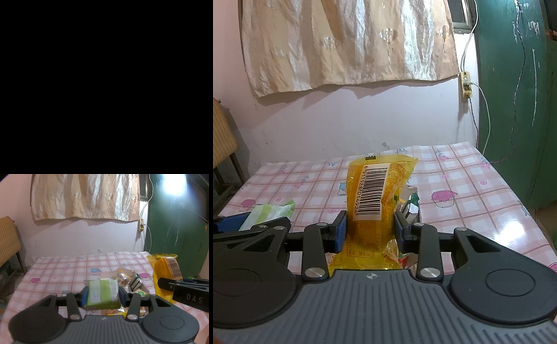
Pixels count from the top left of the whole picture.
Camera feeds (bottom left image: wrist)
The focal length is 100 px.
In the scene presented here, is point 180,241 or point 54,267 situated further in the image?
point 180,241

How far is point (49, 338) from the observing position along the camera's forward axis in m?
0.04

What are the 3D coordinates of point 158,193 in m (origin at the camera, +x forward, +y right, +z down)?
(0.711, 0.584, -0.778)

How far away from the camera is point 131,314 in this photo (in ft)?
0.20

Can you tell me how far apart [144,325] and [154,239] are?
113.0 centimetres

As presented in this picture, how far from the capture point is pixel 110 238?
1.11 metres

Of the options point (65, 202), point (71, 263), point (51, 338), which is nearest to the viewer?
point (51, 338)

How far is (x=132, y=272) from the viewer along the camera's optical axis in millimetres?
453

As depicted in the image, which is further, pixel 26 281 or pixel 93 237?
pixel 93 237

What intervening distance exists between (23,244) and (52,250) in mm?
434

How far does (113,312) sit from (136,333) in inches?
9.17

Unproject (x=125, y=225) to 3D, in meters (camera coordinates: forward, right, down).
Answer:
(1.058, 0.241, -0.466)

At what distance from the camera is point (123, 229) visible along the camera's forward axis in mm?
1085

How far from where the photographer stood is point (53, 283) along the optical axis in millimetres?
404

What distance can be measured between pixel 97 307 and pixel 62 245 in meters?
1.08

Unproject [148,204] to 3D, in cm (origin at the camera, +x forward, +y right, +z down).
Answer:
(93.6, 55.2, -74.4)

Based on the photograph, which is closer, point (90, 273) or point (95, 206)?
point (90, 273)

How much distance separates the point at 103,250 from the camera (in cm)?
117.8

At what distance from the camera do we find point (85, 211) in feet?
2.94

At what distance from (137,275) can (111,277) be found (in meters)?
0.13

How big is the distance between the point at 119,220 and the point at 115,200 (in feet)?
0.79

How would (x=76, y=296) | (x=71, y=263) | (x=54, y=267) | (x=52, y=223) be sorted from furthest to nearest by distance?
(x=52, y=223)
(x=71, y=263)
(x=54, y=267)
(x=76, y=296)

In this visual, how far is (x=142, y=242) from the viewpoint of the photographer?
1.22 meters
